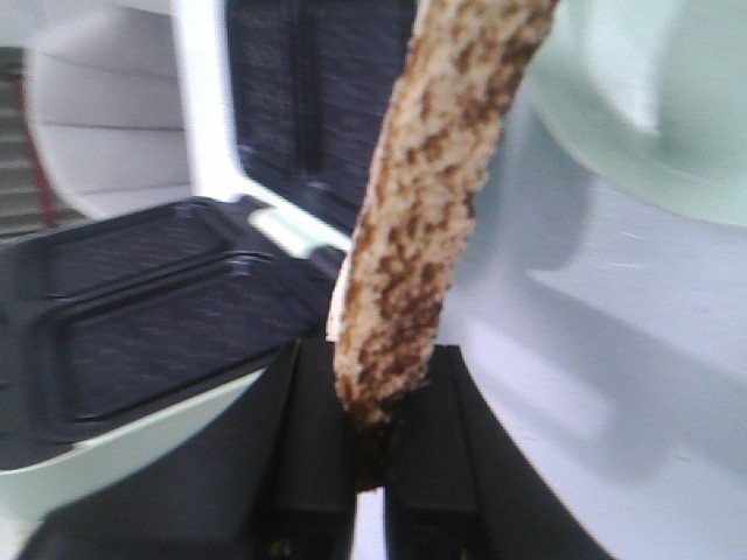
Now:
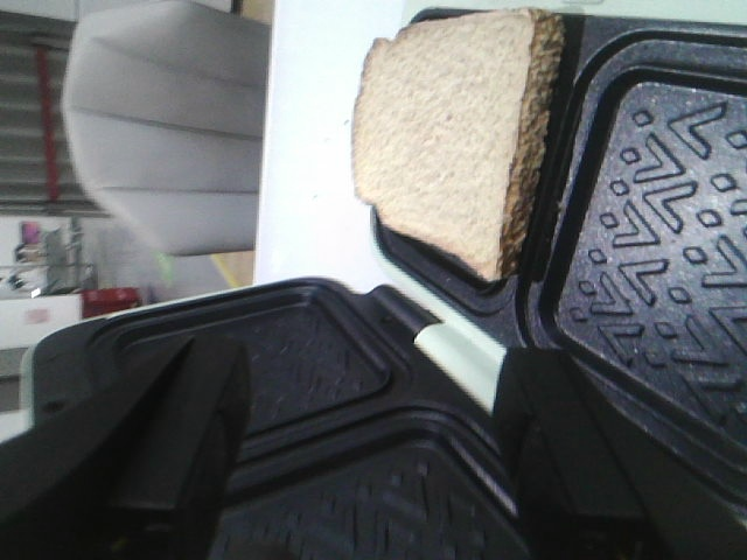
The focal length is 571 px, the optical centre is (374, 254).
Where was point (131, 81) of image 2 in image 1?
[87, 90]
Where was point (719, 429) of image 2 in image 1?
hidden
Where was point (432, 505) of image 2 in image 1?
[228, 296]
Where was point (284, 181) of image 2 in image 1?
[208, 149]
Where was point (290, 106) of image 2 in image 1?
[201, 84]
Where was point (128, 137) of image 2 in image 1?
[93, 142]
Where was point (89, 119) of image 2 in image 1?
[55, 131]
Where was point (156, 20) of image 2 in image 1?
[99, 32]
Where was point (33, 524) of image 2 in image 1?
on the gripper
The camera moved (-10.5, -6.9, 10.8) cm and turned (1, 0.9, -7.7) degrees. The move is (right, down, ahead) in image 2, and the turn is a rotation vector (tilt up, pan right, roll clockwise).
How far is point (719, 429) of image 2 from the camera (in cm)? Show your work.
Same point in image 1: hidden, so can't triangulate
Depth by eye ≈ 17.8 cm
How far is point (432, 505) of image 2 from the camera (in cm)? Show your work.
Same point in image 1: (228, 296)
Lens distortion: small
Corrected for the turn = (228, 296) rotated by (-1, -0.9, 7.7) degrees = (213, 286)
Shift in x = 213 − 432 = -219 px
Pixels from centre = 213 − 374 = -161 px
Depth = (focal length × move right − pixels from centre × move ahead) / shift = (571 × (-10.5) − (-161) × 10.8) / (-219) = (-5995.5 − (-1738.8)) / (-219) = -4256.7 / (-219) = 19.4 cm
